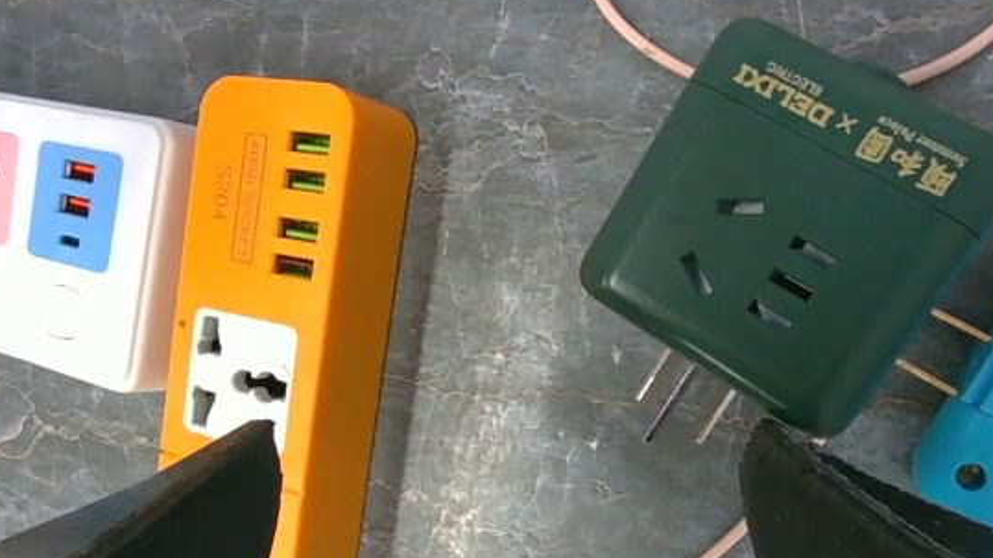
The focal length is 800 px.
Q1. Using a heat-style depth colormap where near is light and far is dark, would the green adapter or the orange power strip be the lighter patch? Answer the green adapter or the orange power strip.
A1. The green adapter.

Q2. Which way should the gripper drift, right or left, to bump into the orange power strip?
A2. Left.

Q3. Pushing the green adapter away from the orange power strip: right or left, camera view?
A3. Right.

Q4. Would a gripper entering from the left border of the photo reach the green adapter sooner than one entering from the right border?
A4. No.

